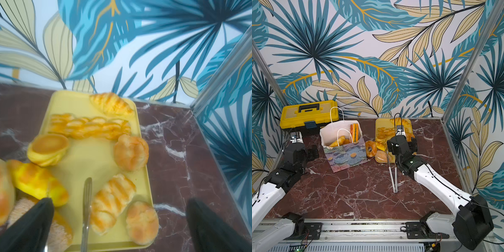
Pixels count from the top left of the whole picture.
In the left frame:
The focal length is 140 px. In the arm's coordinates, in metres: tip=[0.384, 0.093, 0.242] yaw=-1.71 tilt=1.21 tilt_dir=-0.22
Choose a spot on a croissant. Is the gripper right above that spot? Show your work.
Croissant: at (112, 104)
Spot straight below the gripper: (93, 241)
Gap right in the picture: about 0.014 m
Gap up in the picture: about 0.300 m
Picture right, in the arm's axes = (cos(yaw), sin(yaw)) = (cos(-1.71), sin(-1.71)) = (-0.139, -0.990)
Picture up, in the arm's axes = (-sin(yaw), cos(yaw)) = (0.990, -0.139)
Move = gap right * picture right + gap up * picture up = 0.014 * (-0.139, -0.990) + 0.300 * (0.990, -0.139) = (0.295, -0.056) m
New position = tip + move = (0.384, 0.093) + (0.295, -0.056) = (0.679, 0.037) m
Length of the move = sqrt(0.295^2 + (-0.056)^2) = 0.300 m
Lined up (within 0.02 m)? 0.300 >= 0.02, so no
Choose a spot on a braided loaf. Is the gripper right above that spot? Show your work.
Braided loaf: at (88, 127)
Spot straight below the gripper: (93, 241)
Gap right in the picture: about -0.044 m
Gap up in the picture: about 0.218 m
Picture right, in the arm's axes = (cos(yaw), sin(yaw)) = (cos(-1.71), sin(-1.71)) = (-0.139, -0.990)
Picture up, in the arm's axes = (-sin(yaw), cos(yaw)) = (0.990, -0.139)
Move = gap right * picture right + gap up * picture up = -0.044 * (-0.139, -0.990) + 0.218 * (0.990, -0.139) = (0.222, 0.013) m
New position = tip + move = (0.384, 0.093) + (0.222, 0.013) = (0.606, 0.106) m
Length of the move = sqrt(0.222^2 + 0.013^2) = 0.222 m
Lined up (within 0.02 m)? 0.222 >= 0.02, so no
